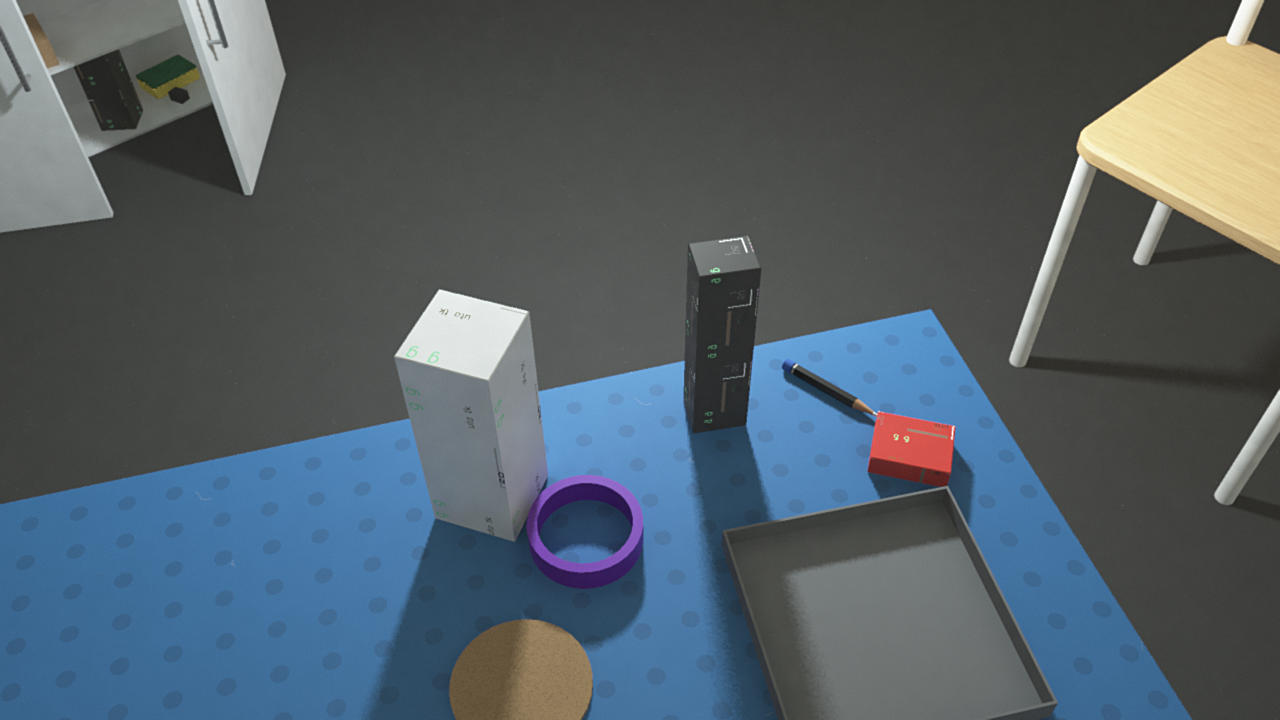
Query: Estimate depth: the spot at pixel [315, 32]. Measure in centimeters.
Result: 264 cm.
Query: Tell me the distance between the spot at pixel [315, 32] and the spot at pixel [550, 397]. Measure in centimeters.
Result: 195 cm.
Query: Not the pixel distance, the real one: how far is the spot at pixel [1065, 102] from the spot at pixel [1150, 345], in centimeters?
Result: 72 cm.
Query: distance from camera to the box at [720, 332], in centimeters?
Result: 89 cm.
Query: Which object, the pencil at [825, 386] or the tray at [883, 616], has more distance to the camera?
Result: The pencil.
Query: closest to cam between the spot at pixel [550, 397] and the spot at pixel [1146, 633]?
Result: The spot at pixel [550, 397].
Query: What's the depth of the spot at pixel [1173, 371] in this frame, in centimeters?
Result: 190 cm.
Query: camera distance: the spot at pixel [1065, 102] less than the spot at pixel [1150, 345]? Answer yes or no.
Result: No.
